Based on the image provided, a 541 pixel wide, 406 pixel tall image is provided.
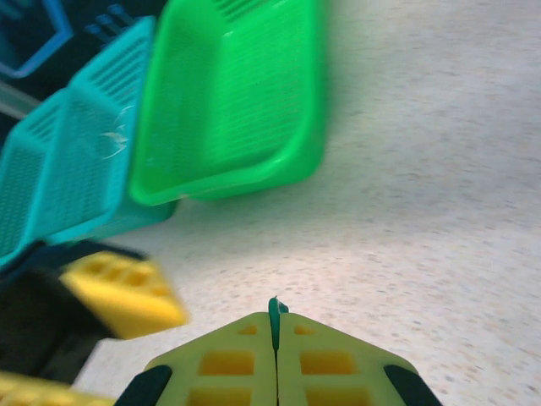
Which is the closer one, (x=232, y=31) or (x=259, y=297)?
(x=259, y=297)

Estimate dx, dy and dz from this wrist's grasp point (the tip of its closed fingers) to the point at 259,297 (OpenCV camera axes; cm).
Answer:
(-1.5, 6.6, 27.3)

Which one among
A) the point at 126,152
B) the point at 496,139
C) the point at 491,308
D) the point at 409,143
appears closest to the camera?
the point at 491,308

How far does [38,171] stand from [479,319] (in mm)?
915

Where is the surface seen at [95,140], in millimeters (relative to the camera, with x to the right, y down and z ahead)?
(-343, -128, 641)

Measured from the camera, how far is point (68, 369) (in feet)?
0.582

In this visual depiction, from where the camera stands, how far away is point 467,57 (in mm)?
318

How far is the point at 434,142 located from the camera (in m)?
0.311

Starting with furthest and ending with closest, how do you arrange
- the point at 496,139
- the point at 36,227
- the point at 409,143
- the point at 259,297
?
the point at 36,227 → the point at 259,297 → the point at 409,143 → the point at 496,139

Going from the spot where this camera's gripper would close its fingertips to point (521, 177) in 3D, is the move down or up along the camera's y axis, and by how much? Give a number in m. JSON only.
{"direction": "up", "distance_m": 0.058}

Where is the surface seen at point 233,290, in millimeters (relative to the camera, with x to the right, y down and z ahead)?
(-45, 99, 389)

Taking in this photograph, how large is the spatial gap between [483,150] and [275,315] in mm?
281

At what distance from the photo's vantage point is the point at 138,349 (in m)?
0.448

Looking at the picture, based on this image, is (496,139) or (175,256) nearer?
(496,139)

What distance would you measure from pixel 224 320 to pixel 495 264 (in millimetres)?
276

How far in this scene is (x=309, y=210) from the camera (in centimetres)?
36.5

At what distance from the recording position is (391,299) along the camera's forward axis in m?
0.288

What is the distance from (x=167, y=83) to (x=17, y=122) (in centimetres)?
56.6

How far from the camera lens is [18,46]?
653 mm

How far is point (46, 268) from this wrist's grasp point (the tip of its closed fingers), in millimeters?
133

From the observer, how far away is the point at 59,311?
0.176m

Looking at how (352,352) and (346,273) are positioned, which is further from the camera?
(346,273)

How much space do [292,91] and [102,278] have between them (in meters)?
0.346

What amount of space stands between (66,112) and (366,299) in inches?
24.64

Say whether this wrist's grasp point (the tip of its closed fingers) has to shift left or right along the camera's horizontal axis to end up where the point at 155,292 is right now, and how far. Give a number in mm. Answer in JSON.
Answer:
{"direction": "left", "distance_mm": 58}

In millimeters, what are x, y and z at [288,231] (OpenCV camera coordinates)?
(19, 28, 371)

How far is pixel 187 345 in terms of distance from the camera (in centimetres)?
7.1
